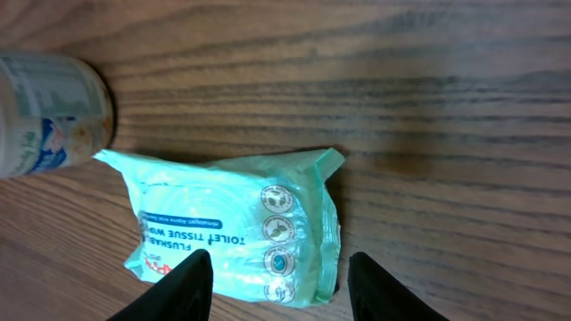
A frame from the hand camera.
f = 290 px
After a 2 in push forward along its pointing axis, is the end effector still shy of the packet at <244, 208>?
nope
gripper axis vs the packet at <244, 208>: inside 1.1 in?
yep
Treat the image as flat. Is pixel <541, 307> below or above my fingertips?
below
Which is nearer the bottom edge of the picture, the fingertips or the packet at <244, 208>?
the fingertips
